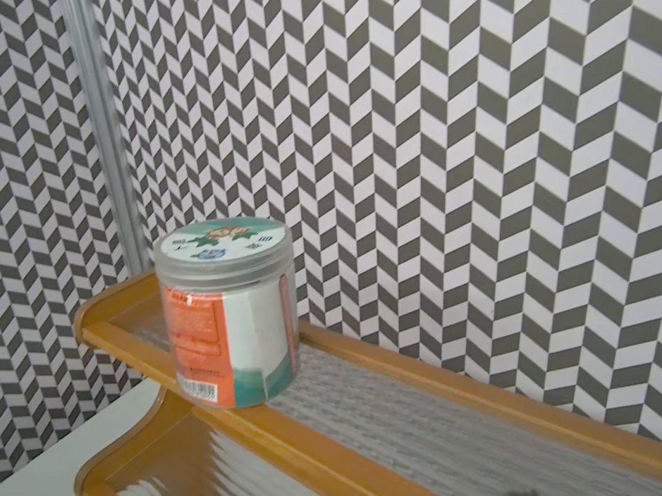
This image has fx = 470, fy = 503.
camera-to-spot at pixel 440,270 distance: 0.523 metres
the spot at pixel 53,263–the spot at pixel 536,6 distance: 0.674 metres
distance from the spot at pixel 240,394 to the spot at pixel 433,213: 0.302 metres
